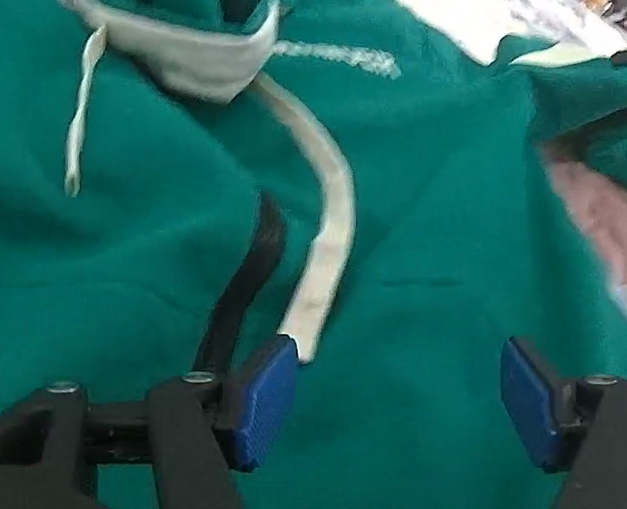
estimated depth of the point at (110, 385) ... 7.0 in
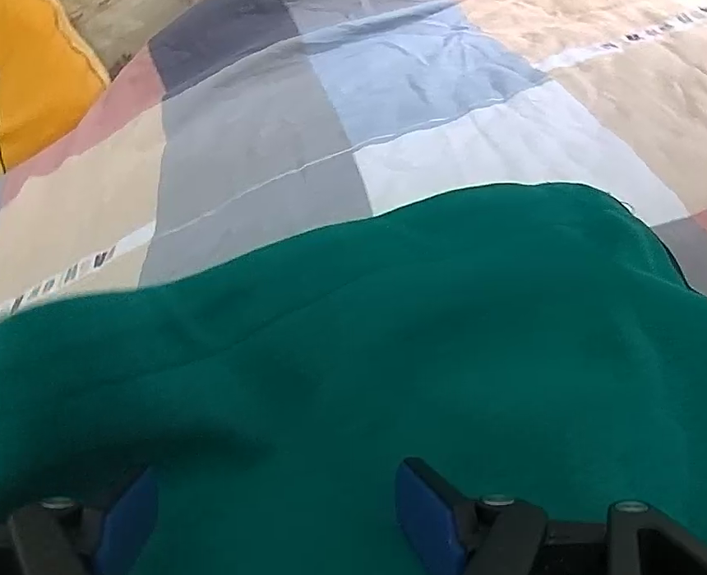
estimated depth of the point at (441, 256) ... 7.1 in
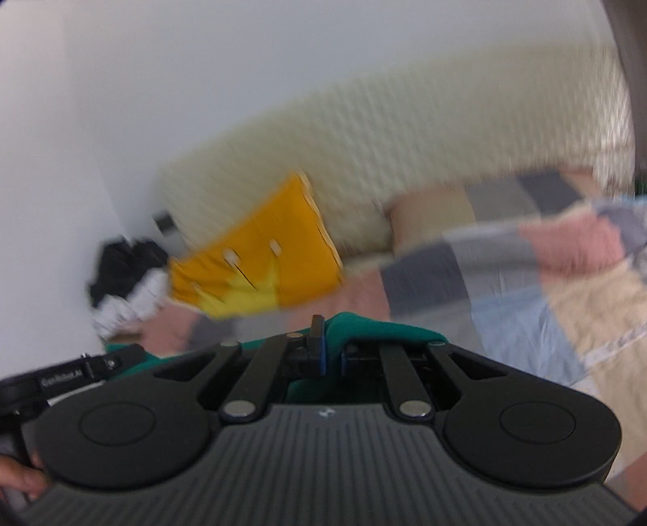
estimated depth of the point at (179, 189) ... 37.5 in
